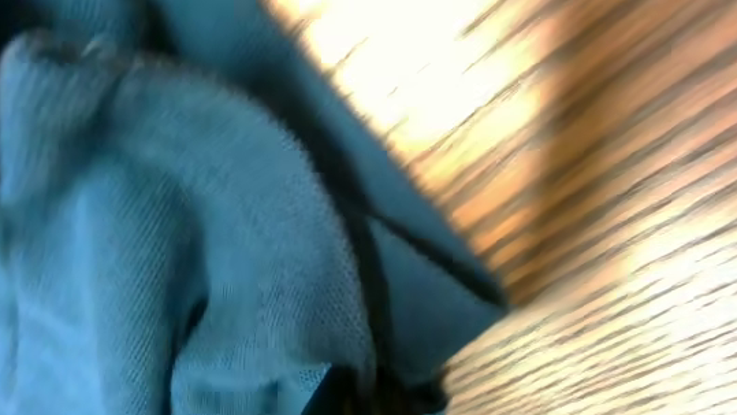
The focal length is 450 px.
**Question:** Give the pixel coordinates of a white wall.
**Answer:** not visible

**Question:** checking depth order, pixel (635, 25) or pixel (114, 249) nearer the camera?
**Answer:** pixel (635, 25)

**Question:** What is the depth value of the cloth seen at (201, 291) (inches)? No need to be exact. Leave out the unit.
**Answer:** 4

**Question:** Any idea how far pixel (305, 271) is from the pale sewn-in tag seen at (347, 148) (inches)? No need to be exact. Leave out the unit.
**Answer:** pale sewn-in tag not visible

